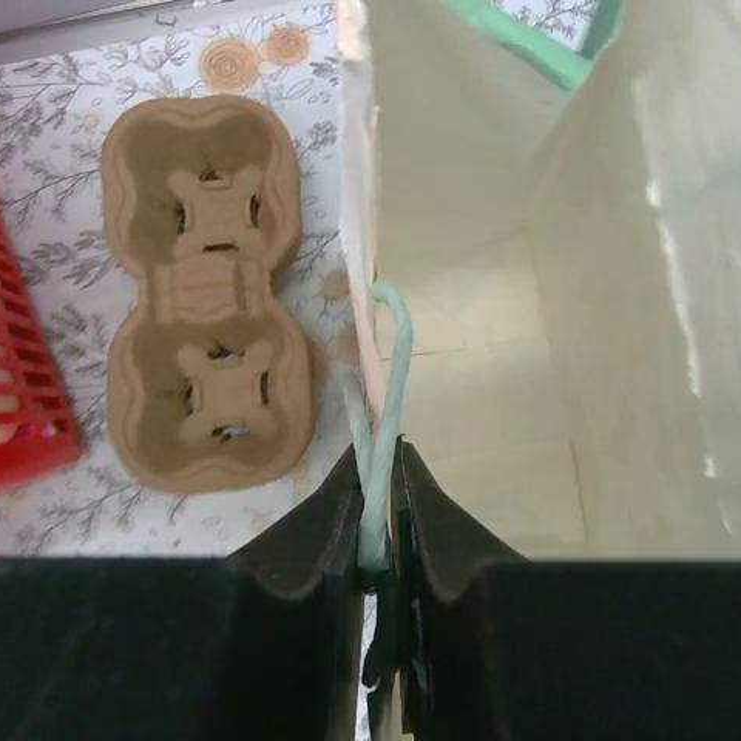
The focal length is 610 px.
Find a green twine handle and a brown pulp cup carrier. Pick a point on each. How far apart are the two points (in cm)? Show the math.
Green twine handle: at (366, 462), depth ≈ 12.5 cm
Brown pulp cup carrier: at (209, 363), depth ≈ 36.0 cm
Gap in the image plane ≈ 10.4 cm
Depth gap = 36.0 - 12.5 = 23.5 cm
Total distance = √(gap in the image plane² + depth gap²) = √(10.4² + 23.5²) = 25.7 cm
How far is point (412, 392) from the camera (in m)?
0.358
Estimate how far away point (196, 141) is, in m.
0.343
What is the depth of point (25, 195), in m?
0.387
